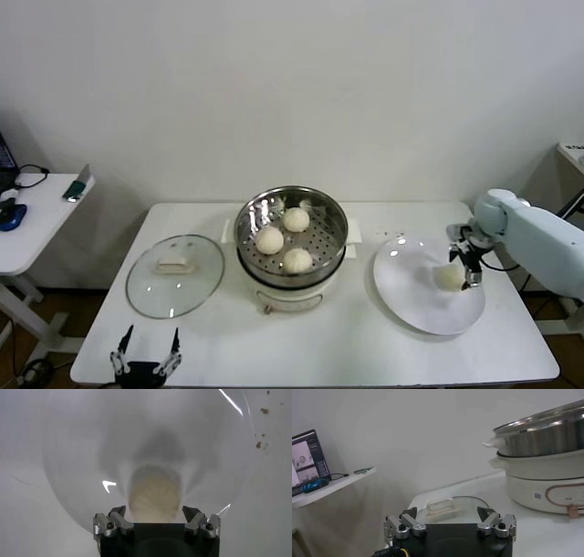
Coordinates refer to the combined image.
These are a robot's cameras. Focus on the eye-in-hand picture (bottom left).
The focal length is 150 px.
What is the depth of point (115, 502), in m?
0.25
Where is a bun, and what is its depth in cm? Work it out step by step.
Pixel: (153, 498)
Endpoints: (129, 498), (179, 498)
Size in the image = 179 - 129 = 50 px
Actual size ≈ 8.5 cm
Depth = focal length × actual size / size in the image = 150 × 8.5 / 50 = 25.5 cm
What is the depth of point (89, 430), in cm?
22.9
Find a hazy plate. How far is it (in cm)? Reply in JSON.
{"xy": [82, 457], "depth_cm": 23.4}
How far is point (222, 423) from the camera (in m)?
0.24
